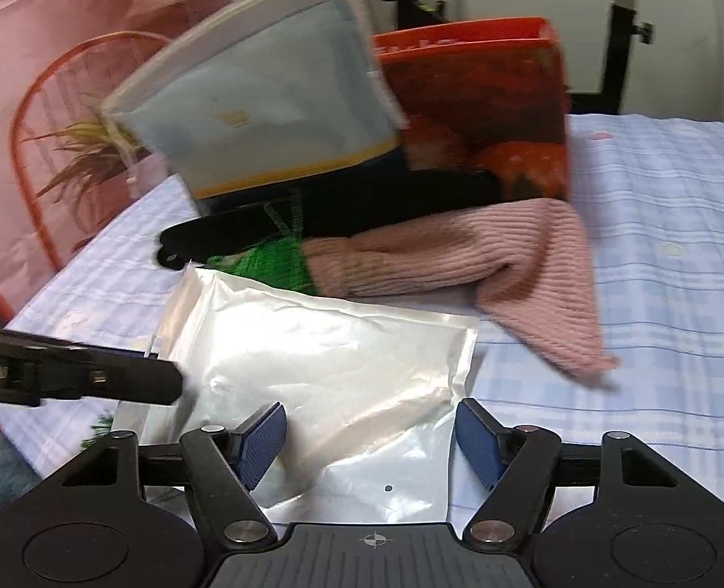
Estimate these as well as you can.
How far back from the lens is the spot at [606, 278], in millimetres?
About 208 millimetres
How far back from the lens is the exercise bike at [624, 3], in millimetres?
About 620 millimetres
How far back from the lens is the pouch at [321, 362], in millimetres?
About 153 millimetres
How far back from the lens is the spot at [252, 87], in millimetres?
About 187 millimetres
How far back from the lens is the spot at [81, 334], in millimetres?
About 328 millimetres
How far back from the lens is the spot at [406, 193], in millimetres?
About 218 millimetres
